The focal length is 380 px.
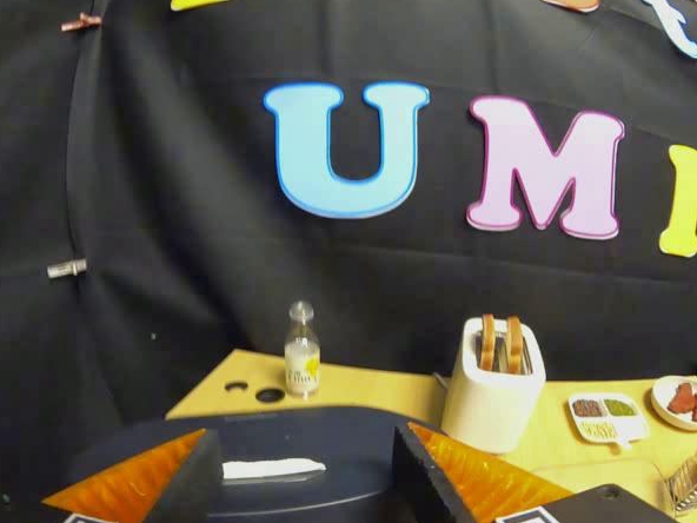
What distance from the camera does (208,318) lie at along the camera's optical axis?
79.3cm

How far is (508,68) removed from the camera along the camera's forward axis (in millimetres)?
623

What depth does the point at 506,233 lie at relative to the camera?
2.292 feet

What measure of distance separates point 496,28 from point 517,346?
69.6 centimetres

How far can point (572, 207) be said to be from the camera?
66.7cm

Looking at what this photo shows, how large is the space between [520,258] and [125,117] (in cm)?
95.3

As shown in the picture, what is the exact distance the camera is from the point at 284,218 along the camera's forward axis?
2.417ft

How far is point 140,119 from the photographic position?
2.352ft

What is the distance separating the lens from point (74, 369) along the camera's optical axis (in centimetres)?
72.9

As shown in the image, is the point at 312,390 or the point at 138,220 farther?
the point at 138,220

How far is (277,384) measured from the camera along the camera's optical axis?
67.7 centimetres

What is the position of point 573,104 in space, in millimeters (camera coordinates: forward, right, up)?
(608, 474, 364)

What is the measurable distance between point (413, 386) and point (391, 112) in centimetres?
60.3

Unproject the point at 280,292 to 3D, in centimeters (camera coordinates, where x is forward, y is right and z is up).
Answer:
(75.9, -13.8, -7.3)

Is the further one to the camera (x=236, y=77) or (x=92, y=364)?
(x=92, y=364)

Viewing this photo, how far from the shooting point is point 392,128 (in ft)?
2.252

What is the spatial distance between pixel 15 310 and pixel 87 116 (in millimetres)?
561

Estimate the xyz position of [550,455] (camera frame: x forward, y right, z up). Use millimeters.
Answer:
(458, 332, -337)

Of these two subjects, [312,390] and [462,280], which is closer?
[312,390]

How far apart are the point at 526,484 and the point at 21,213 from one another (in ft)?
3.060

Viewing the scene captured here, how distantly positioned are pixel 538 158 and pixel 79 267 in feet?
3.502
